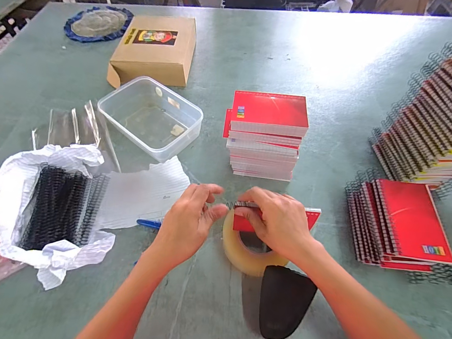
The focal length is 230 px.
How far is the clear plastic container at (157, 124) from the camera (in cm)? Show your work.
Edges: (118, 88), (190, 143)
Real size: about 22.8 cm
Apparent size = sqrt((190 - 118)^2 + (143 - 88)^2) = 91 px
Distance from the camera = focal length * real size / apparent size = 230 * 22.8 / 91 = 57.6 cm
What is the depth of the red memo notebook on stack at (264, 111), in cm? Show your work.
Edges: (231, 109), (307, 117)
Real size: about 13.7 cm
Apparent size = sqrt((307 - 231)^2 + (117 - 109)^2) = 76 px
Distance from the camera = focal length * real size / apparent size = 230 * 13.7 / 76 = 41.5 cm
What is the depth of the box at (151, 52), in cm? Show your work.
Edges: (112, 53), (194, 53)
Real size: about 25.7 cm
Apparent size = 194 - 112 = 82 px
Distance from the camera = focal length * real size / apparent size = 230 * 25.7 / 82 = 72.1 cm
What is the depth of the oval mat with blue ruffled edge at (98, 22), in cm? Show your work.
Edges: (63, 26), (130, 22)
Real size: about 25.6 cm
Apparent size = sqrt((130 - 63)^2 + (26 - 22)^2) = 67 px
Distance from the camera = focal length * real size / apparent size = 230 * 25.6 / 67 = 87.9 cm
